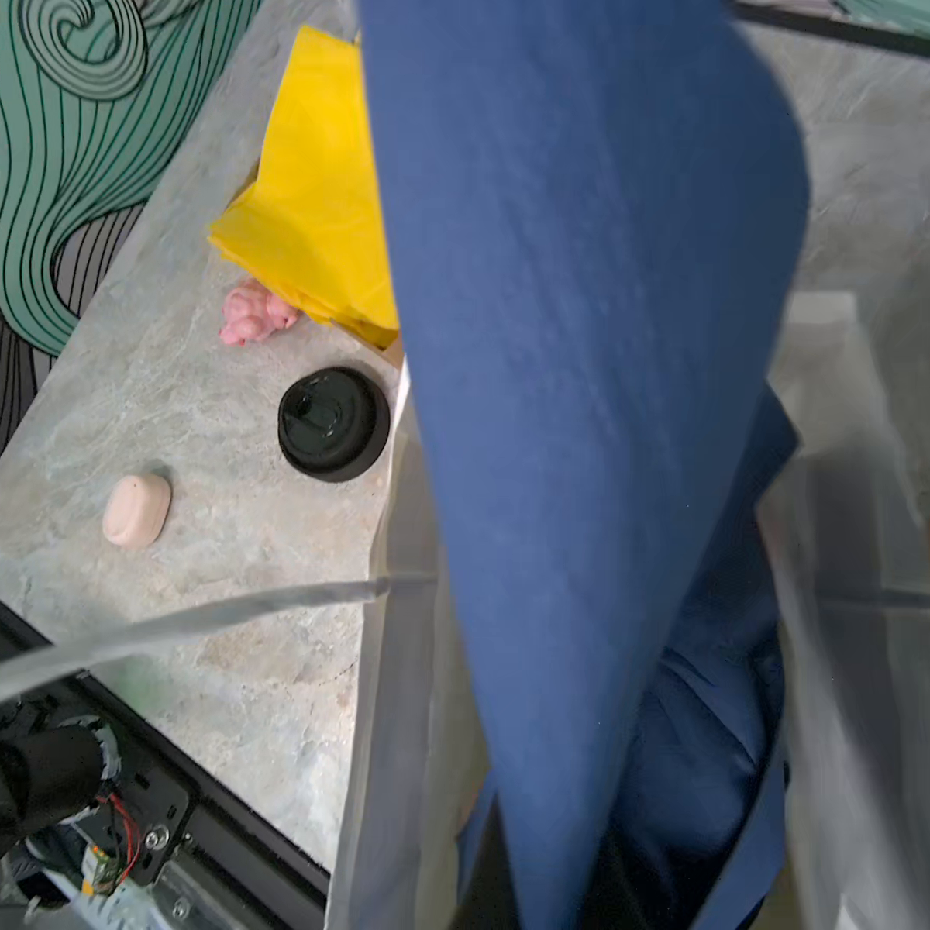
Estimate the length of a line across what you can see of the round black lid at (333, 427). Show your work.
True size ≈ 8.6 cm
Endpoints: (333, 367), (333, 481)
Size in pixels = 481 - 367 = 114 px
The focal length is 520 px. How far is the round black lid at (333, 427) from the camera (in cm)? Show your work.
Depth = focal length * true size / size in pixels = 520 * 8.6 / 114 = 39.2 cm
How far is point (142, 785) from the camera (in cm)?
40.0
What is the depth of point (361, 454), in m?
0.41
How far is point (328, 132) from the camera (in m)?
0.44
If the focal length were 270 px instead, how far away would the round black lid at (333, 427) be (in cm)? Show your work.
Depth = focal length * true size / size in pixels = 270 * 8.6 / 114 = 20.4 cm
